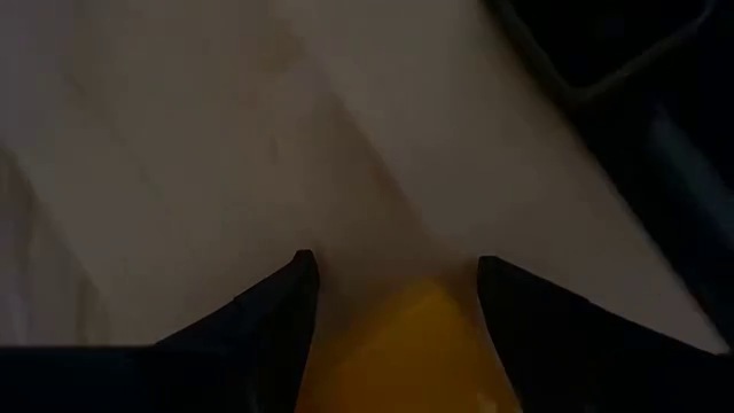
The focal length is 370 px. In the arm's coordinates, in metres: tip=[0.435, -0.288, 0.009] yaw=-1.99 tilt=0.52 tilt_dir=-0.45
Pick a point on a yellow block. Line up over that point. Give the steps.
Yellow block: at (400, 343)
Spot straight below the gripper: (404, 274)
Offset right in the picture: about -0.001 m
Offset up in the picture: about -0.019 m
Picture right, in the arm's axes = (cos(yaw), sin(yaw)) = (cos(-1.99), sin(-1.99)) = (-0.407, -0.913)
Picture up, in the arm's axes = (-sin(yaw), cos(yaw)) = (0.913, -0.407)
Move = offset right * picture right + offset up * picture up = -0.001 * (-0.407, -0.913) + (-0.019) * (0.913, -0.407) = (-0.017, 0.009) m
Goal = tip + move = (0.435, -0.288) + (-0.017, 0.009) = (0.418, -0.279) m
Distance to move = sqrt((-0.017)^2 + 0.009^2) = 0.019 m
Lined up before the move (within 0.02 m)? 0.019 < 0.02, so yes
